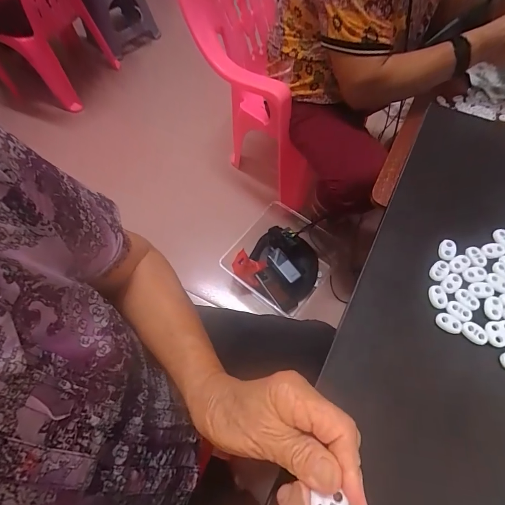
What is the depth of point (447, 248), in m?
0.324
